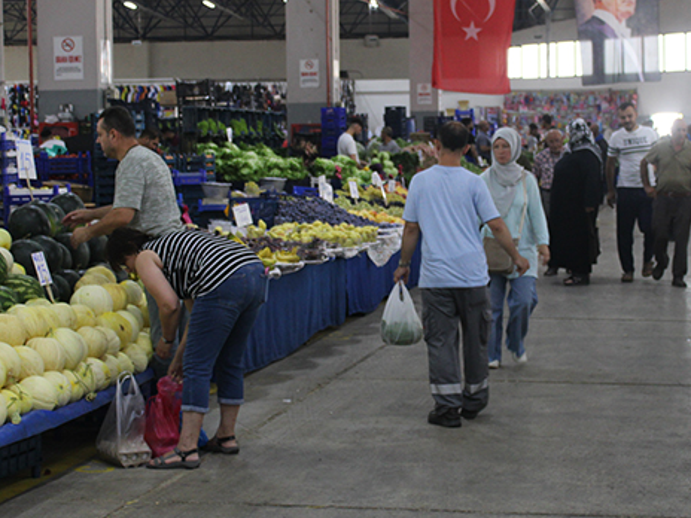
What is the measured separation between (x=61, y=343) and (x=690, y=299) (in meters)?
6.64

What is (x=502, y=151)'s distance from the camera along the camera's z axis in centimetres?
654

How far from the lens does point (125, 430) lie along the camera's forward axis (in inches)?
195

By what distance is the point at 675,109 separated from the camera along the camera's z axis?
36.9 m

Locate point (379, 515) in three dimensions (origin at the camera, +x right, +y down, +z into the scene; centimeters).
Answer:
(13, 99, 418)

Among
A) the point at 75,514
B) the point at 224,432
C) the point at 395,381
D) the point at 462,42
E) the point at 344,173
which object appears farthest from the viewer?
the point at 462,42

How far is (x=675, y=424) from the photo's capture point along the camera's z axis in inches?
216

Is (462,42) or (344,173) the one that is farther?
(462,42)

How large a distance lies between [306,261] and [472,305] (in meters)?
2.62

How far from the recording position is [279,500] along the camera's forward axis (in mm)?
4379

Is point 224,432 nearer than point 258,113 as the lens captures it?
Yes

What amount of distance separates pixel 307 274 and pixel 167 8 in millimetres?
36110

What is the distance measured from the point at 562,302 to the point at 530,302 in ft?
10.1

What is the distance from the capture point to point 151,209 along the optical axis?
5.43 meters

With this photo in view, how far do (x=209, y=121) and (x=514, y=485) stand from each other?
9.85m

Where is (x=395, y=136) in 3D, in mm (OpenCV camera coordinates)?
(1004, -2467, 21554)

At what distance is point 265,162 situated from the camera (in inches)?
461

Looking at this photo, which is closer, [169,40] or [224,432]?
[224,432]

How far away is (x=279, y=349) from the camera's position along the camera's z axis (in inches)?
292

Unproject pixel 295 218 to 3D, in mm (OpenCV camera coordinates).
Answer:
(-431, -357, 9408)

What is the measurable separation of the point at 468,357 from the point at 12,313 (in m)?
2.26

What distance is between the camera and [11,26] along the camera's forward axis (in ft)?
145

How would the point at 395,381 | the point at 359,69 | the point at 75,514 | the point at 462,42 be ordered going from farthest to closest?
the point at 359,69
the point at 462,42
the point at 395,381
the point at 75,514
